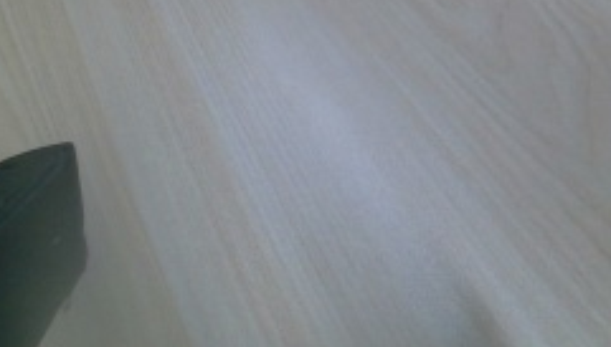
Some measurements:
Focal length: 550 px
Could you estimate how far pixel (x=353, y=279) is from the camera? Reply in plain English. The range from the camera to pixel (x=353, y=279) is 158 mm.
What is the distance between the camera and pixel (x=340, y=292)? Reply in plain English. The z-distance from the camera to pixel (x=340, y=292) is 157 mm.
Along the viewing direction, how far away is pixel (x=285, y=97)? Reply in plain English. Looking through the camera, pixel (x=285, y=97) is about 182 mm away.
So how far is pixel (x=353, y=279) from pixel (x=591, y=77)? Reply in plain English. Between pixel (x=353, y=279) and pixel (x=591, y=77), the distance is 102 mm.
